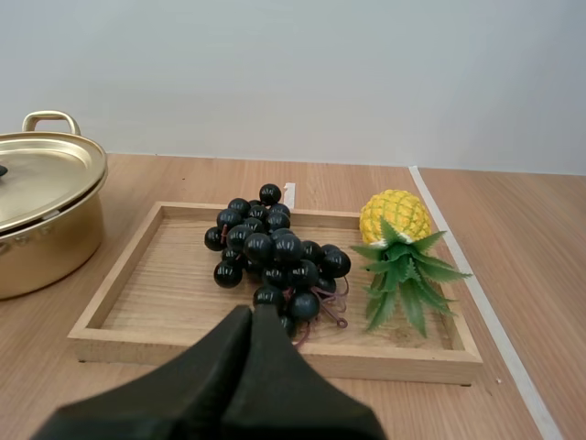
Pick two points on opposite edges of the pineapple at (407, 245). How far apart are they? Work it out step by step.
Actual size ~ 11.6 cm
Endpoints: (397, 190), (425, 336)
Size in the image = sqrt((425 - 397)**2 + (336 - 190)**2) = 149 px
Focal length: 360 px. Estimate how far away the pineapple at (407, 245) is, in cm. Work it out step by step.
Distance = focal length * actual size / size in the image = 360 * 11.6 / 149 = 28.0 cm
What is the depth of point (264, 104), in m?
0.44
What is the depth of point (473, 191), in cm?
43.3
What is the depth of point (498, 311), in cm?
27.8
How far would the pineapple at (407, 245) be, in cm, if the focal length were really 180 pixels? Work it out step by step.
Distance = focal length * actual size / size in the image = 180 * 11.6 / 149 = 14.0 cm
